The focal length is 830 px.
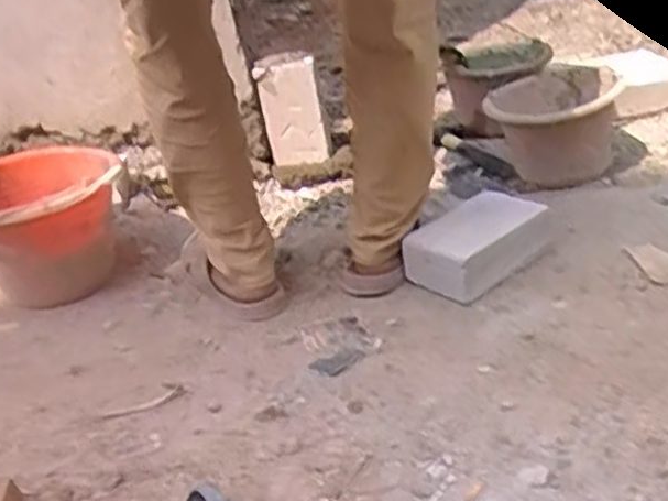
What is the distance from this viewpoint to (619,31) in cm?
230.1

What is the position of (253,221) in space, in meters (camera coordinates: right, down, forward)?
(-0.119, -0.042, 1.226)

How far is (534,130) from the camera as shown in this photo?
60.18 inches

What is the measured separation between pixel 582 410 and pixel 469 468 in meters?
0.161

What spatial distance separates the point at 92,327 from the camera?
1.286 metres

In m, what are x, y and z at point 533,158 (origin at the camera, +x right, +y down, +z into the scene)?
(0.372, -0.173, 1.562)

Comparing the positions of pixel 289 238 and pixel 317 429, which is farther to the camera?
pixel 289 238

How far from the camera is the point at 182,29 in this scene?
102.0 cm

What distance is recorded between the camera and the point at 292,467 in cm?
96.3

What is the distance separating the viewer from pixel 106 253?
4.673ft

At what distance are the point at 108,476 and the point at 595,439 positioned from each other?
1.849ft

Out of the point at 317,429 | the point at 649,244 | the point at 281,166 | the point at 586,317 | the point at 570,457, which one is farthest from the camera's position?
the point at 281,166

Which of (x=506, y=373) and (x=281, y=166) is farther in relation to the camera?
(x=281, y=166)

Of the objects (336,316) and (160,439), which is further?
(336,316)

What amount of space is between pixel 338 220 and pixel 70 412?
0.620m

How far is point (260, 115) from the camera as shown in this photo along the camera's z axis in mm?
1796

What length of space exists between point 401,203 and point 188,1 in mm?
426

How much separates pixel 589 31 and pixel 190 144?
161.5 cm

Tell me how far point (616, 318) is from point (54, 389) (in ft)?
2.558

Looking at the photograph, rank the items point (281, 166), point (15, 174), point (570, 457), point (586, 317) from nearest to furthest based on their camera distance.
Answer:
point (570, 457) < point (586, 317) < point (15, 174) < point (281, 166)

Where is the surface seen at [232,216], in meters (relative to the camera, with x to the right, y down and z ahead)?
(-0.148, -0.050, 1.216)

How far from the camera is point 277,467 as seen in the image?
0.965m

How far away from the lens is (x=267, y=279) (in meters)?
1.270
